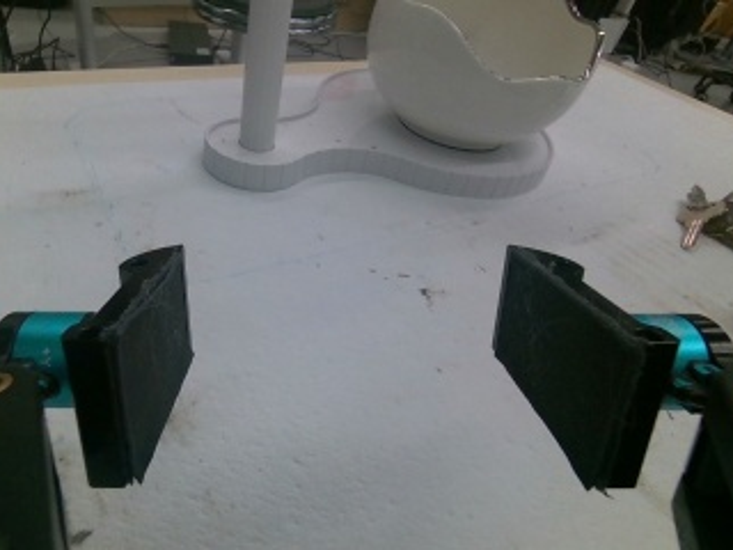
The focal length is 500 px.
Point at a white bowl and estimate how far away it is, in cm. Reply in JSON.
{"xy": [479, 63], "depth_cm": 25.4}
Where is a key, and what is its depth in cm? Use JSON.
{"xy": [699, 211], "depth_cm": 32.3}
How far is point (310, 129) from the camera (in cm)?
30.6
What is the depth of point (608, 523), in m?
0.16
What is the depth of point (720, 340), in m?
0.08
